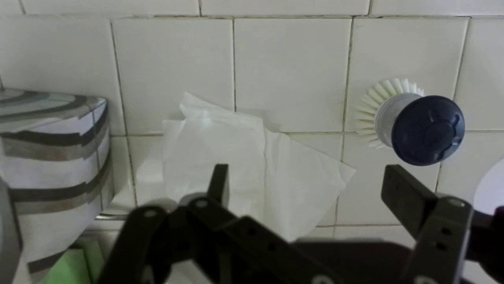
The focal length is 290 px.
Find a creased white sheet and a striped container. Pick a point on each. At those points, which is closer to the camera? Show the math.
Creased white sheet: pixel (217, 157), depth ≈ 30.4 cm
Striped container: pixel (54, 157), depth ≈ 20.7 cm
Depths: 20.7 < 30.4
Answer: striped container
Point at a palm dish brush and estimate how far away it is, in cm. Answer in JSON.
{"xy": [429, 130], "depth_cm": 22.2}
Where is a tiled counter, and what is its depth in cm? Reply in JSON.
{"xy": [293, 71], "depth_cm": 28.0}
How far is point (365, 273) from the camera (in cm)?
8.3
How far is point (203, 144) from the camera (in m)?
0.30
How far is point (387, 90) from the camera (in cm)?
28.9
